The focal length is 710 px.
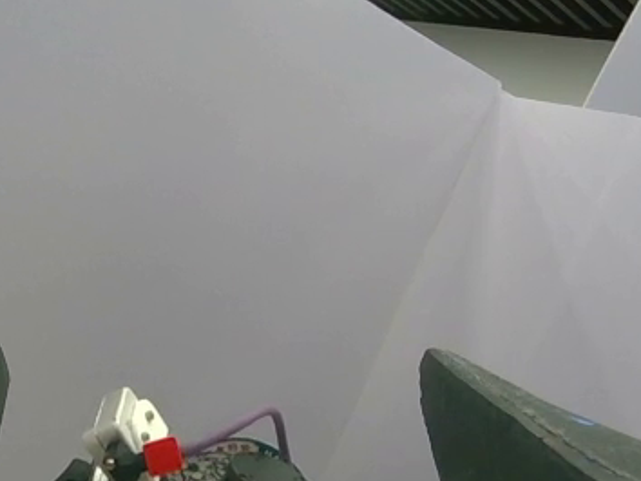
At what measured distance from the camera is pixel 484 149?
1.132 m

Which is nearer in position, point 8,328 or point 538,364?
point 8,328

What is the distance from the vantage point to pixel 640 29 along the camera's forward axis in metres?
1.337

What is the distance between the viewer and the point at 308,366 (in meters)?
1.105

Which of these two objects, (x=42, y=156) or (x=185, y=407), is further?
(x=185, y=407)

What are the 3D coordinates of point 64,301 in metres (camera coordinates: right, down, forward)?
(-0.310, 0.073, 0.826)

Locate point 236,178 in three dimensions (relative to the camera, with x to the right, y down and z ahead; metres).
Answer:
(-0.111, -0.081, 0.926)

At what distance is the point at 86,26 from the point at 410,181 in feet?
1.783

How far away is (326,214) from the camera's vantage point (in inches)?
40.69

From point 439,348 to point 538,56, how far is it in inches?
140.75

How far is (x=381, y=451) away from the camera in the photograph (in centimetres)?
112.7

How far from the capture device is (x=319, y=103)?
3.180 feet

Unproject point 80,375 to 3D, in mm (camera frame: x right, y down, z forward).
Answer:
(-306, 172, 869)

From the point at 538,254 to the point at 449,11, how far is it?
12.168 feet

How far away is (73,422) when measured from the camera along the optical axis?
0.881 m

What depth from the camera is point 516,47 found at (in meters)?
4.396

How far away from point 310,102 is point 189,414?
467 mm

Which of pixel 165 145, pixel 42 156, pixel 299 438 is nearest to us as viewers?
pixel 42 156

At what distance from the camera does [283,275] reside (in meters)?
1.022

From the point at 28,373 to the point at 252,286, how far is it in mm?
327

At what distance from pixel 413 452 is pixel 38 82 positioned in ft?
2.445

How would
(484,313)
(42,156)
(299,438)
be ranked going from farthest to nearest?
(299,438), (484,313), (42,156)

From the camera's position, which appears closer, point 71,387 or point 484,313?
point 71,387
